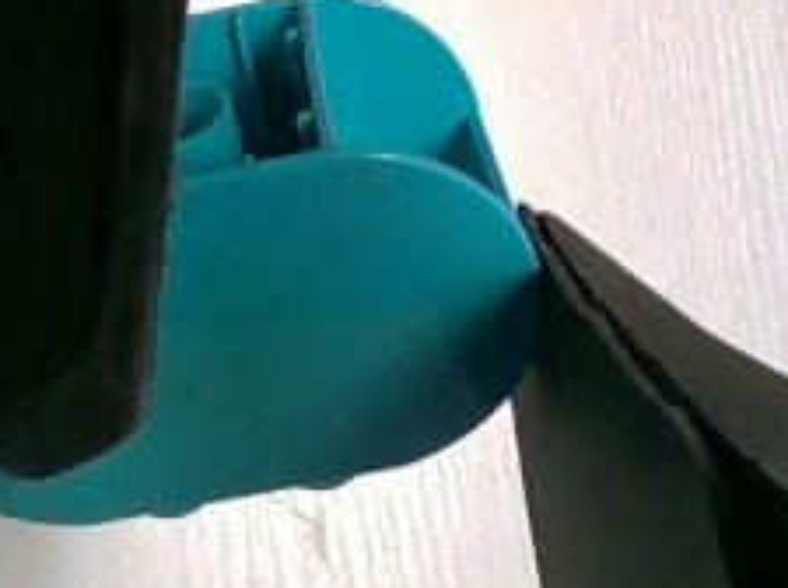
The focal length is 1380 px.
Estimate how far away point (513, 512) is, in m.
0.32
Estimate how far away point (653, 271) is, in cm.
33.5
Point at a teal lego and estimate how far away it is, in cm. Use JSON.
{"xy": [351, 260], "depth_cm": 12.2}
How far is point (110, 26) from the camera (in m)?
0.07
